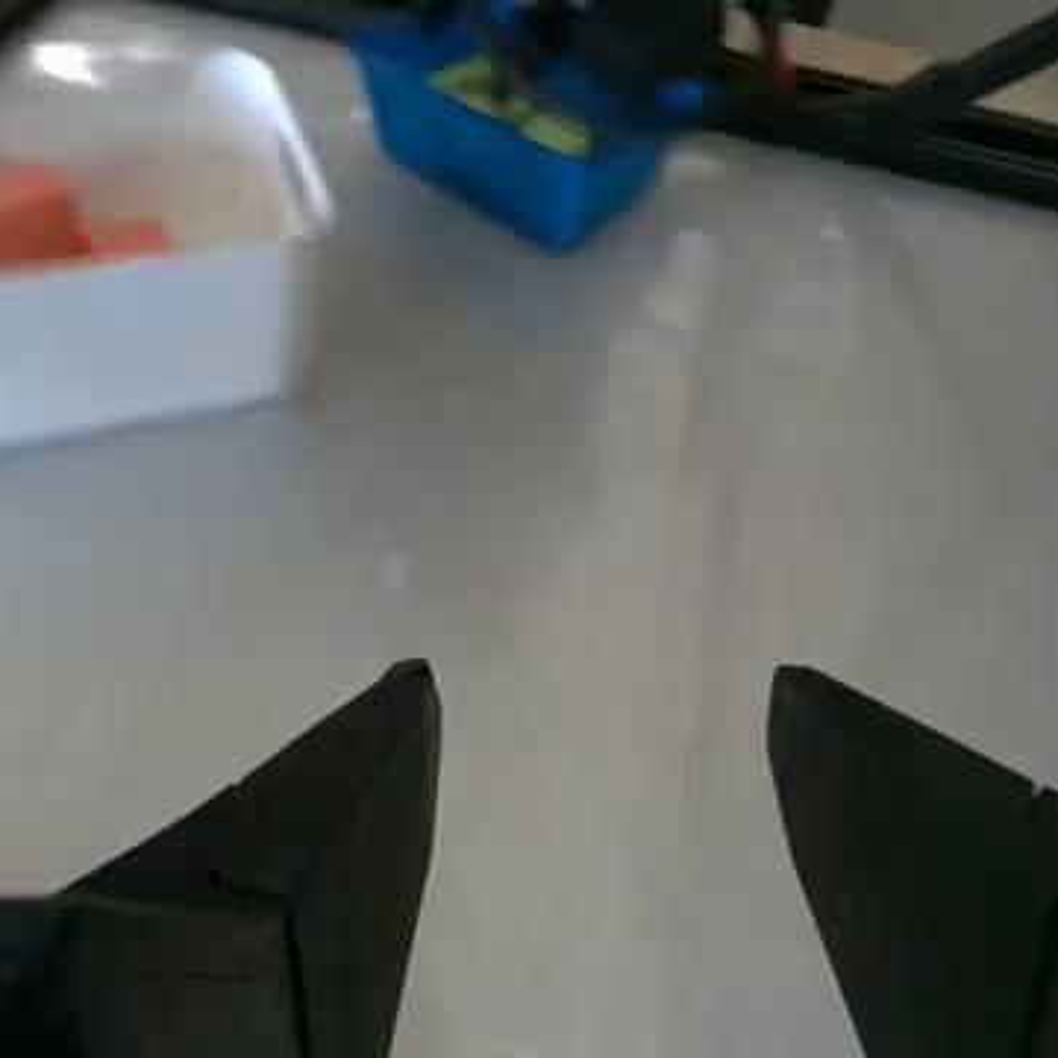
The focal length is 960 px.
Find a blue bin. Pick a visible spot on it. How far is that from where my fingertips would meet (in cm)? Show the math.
Where the fingertips would meet: pixel (611, 704), depth ≈ 11.0 cm
Blue bin: pixel (551, 192), depth ≈ 45.8 cm
Ahead = object depth − fingertip depth = 45.8 − 11.0 = 34.8 cm
Right of the fingertips ≈ 0.3 cm
Down from the fingertips ≈ -18.6 cm
Distance = √(ahead² + right² + down²) = √(34.8² + 0.3² + (-18.6)²) = 39.5 cm
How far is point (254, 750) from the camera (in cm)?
31.0
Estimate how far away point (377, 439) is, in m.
0.396
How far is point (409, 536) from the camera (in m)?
0.369
